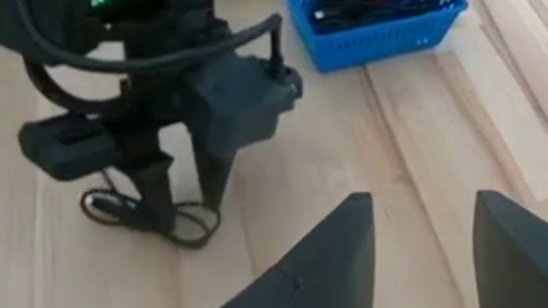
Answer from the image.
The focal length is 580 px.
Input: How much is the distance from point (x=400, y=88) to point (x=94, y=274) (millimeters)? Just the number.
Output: 286
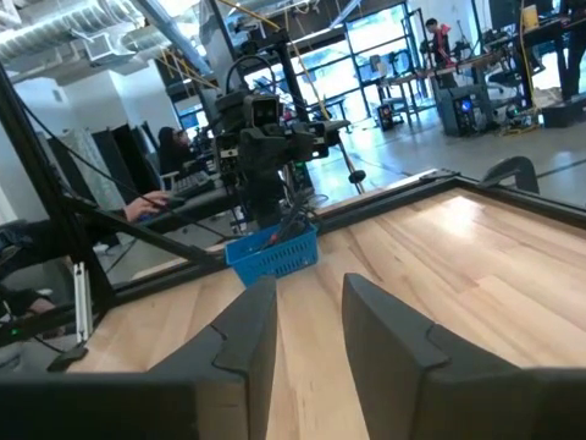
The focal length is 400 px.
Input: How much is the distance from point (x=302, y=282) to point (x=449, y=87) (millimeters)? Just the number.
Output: 4715
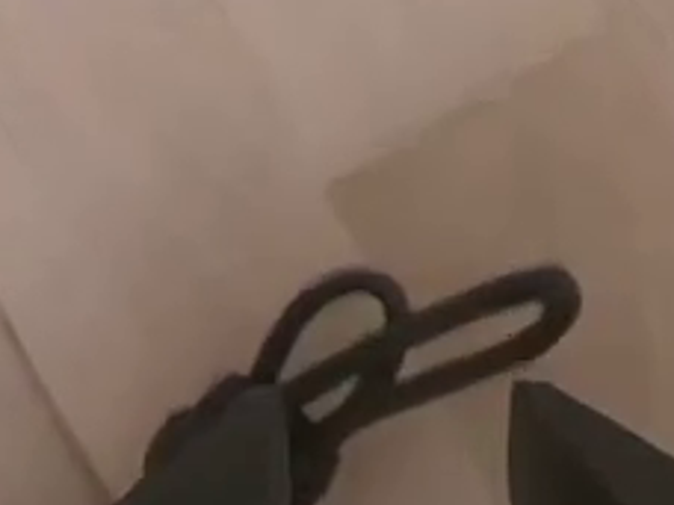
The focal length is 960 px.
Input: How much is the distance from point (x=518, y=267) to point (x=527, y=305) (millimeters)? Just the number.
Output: 5
